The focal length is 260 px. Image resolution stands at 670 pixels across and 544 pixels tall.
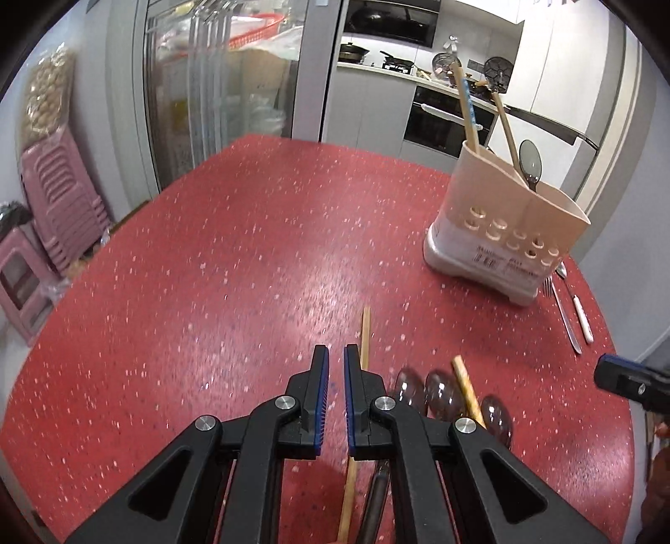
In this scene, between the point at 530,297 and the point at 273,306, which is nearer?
the point at 273,306

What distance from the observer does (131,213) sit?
74.1cm

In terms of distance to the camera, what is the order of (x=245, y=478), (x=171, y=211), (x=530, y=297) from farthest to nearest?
1. (x=171, y=211)
2. (x=530, y=297)
3. (x=245, y=478)

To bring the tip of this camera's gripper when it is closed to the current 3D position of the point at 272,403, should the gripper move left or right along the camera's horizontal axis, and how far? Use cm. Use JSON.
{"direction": "left", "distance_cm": 2.1}

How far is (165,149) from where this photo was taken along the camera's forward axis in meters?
0.68

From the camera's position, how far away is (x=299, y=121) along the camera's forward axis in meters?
0.50

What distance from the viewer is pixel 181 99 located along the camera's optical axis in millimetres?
525

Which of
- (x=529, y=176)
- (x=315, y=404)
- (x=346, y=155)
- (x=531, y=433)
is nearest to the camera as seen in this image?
(x=315, y=404)

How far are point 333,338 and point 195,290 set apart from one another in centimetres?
13.0

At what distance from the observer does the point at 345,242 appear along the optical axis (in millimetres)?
277

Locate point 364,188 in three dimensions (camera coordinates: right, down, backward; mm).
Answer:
(42, -151, -376)

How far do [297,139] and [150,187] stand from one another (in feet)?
2.30

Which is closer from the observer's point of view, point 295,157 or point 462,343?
point 462,343

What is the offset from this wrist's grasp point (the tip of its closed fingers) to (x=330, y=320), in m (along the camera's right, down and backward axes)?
(-0.006, -0.007, -0.078)

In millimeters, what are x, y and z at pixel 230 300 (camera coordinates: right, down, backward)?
(-91, 12, -207)

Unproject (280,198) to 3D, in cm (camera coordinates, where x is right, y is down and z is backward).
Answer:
(-7.6, -11.7, -32.4)

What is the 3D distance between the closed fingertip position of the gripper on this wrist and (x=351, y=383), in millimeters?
41

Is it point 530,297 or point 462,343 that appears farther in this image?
point 530,297

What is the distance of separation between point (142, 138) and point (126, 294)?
2.749ft

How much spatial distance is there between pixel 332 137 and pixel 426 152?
2.433 ft

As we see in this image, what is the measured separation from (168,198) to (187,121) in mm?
538

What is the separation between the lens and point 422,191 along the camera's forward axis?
0.41 metres

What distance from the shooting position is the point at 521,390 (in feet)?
0.59

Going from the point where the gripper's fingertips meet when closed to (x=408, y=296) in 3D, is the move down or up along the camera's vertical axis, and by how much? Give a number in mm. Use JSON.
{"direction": "up", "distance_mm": 26}

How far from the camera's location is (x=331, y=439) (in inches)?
5.72

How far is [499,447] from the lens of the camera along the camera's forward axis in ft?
0.17

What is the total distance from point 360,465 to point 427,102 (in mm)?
1969
